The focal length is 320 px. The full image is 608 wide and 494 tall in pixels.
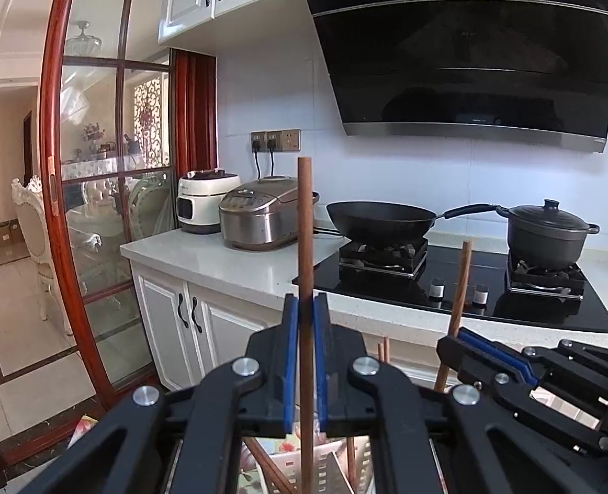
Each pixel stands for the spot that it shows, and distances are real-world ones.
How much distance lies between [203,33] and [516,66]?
112.3 cm

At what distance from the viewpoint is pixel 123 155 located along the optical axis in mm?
1220

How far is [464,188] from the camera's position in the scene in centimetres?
98.5

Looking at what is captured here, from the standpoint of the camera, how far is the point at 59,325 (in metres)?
1.883

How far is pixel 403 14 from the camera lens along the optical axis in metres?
0.671

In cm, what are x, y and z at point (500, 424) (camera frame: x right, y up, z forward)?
(4.4, -4.1, 5.5)

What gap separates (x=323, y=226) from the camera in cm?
126.1

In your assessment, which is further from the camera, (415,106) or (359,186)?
(359,186)

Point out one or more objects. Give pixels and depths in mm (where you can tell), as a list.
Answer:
- black glass hob [491,266]
- white stone counter [213,262]: 961 mm
- silver rice cooker [262,215]: 1001 mm
- black wok [381,221]: 743 mm
- dark lidded pot [548,230]: 573 mm
- long brown wooden chopstick [306,247]

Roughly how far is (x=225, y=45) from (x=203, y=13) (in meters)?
0.309

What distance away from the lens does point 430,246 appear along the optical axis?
1.022 metres

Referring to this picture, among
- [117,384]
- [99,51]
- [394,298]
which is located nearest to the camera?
[394,298]

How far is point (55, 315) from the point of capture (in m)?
2.003

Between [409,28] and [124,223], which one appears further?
[124,223]

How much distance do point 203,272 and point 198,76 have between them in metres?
1.062

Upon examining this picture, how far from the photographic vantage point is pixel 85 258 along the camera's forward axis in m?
1.120

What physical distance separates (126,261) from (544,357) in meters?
1.515

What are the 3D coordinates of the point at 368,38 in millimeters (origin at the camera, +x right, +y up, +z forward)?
(184, 589, 771)
